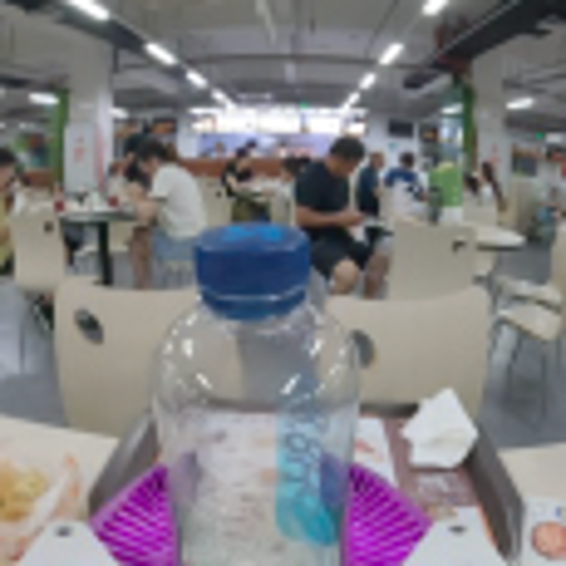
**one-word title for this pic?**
Bottle

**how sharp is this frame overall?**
It's low-res and blurry throughout, with little fine detail.

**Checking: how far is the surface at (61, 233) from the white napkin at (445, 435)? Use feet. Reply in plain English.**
Straight-line distance, the surface at (61, 233) to the white napkin at (445, 435): 6.5 feet.

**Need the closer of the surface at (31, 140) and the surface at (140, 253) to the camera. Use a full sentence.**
Out of the surface at (31, 140) and the surface at (140, 253), closest to the camera is the surface at (140, 253).

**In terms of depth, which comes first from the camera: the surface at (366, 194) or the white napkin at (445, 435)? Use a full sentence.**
Of the surface at (366, 194) and the white napkin at (445, 435), the lower depth value goes to the white napkin at (445, 435).

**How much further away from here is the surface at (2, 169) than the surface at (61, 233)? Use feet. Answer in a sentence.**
The distance from the camera to the surface at (2, 169) minus the distance to the surface at (61, 233) comes out to 1.0 feet.

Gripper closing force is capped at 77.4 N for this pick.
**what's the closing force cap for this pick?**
The closing force is capped at 77.4 N.

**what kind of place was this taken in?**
It looks like a busy cafeteria or food court with people seated at tables.

